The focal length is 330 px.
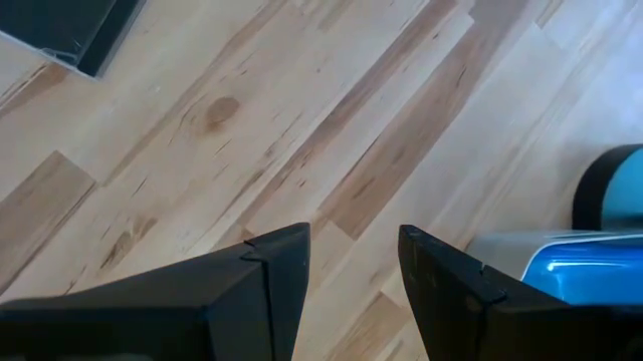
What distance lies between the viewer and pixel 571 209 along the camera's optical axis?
12.56 inches

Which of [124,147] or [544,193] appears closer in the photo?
[124,147]

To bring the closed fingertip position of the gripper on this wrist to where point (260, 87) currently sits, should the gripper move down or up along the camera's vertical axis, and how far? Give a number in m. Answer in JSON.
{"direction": "up", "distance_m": 0.095}

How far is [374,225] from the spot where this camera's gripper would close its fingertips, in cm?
17.5

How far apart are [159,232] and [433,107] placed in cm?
25.3

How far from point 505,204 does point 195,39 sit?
30.9 cm

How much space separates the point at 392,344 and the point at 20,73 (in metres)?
0.358

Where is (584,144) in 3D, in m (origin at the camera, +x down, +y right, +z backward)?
(-0.037, 0.262, -0.324)

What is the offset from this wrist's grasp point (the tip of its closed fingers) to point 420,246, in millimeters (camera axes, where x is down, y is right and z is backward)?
(-1, 15, 23)

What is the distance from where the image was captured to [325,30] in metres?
0.277

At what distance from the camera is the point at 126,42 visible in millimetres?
247

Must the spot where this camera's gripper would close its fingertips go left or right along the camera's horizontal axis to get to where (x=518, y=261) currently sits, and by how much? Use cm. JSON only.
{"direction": "right", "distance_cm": 12.5}

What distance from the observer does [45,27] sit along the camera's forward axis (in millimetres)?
236

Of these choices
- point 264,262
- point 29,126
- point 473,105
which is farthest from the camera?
point 473,105

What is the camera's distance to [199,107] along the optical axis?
0.840ft

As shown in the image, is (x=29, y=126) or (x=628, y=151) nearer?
(x=29, y=126)

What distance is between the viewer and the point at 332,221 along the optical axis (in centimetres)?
27.3

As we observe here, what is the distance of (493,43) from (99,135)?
0.351 meters

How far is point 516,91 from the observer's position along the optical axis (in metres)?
0.311

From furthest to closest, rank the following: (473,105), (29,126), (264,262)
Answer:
(473,105) > (29,126) > (264,262)

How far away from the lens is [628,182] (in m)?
0.301

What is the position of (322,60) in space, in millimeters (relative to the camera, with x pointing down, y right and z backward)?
(-103, -1, -276)

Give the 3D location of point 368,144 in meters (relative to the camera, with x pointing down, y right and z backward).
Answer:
(-0.032, 0.038, -0.281)

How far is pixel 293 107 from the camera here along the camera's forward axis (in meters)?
0.270

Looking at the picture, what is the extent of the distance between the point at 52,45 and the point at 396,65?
269mm

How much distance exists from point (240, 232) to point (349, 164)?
0.105 m

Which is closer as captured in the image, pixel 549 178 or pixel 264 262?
pixel 264 262
